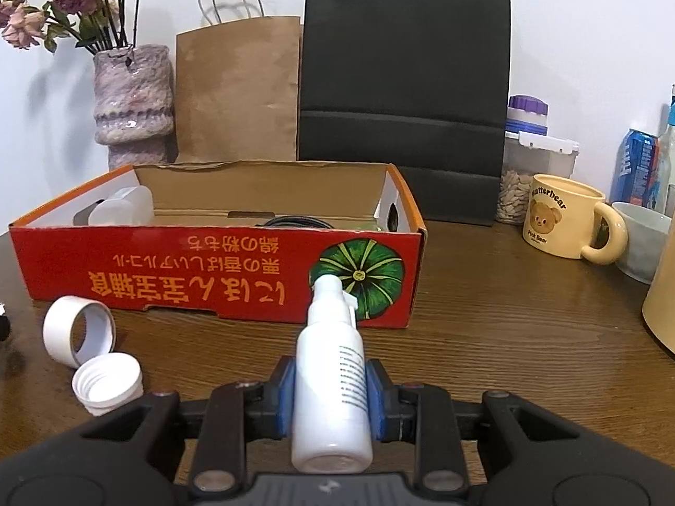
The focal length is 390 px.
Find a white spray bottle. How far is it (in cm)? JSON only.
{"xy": [333, 368], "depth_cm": 12.3}
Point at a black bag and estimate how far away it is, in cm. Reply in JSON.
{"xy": [406, 97], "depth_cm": 42.3}
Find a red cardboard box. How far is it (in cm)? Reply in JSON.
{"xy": [220, 274], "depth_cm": 24.6}
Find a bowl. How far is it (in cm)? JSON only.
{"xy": [643, 240], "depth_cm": 31.3}
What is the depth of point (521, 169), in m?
0.442
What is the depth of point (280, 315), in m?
0.260
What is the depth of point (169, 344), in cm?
23.6
